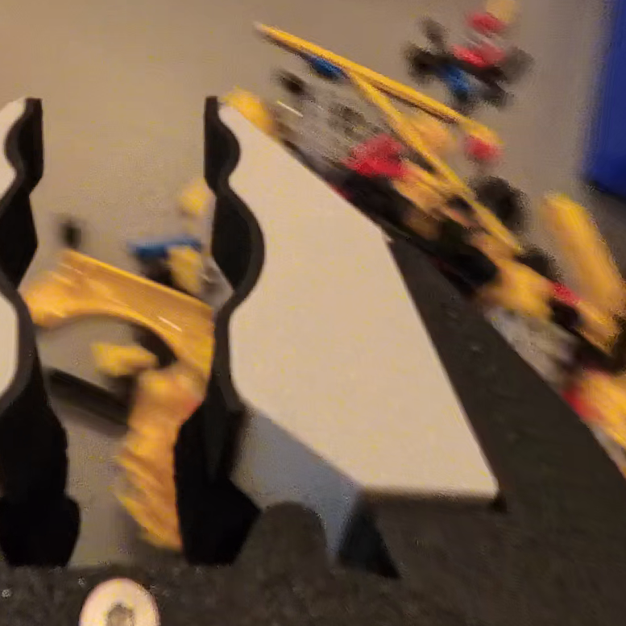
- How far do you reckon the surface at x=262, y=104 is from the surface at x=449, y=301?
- ~18.2 centimetres
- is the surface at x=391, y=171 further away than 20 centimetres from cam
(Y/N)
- Y.
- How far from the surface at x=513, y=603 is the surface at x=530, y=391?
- Estimated: 2.5 centimetres.
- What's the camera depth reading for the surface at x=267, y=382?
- I'd estimate 7.8 centimetres.
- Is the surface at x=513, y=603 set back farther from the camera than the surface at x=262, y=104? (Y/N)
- N.
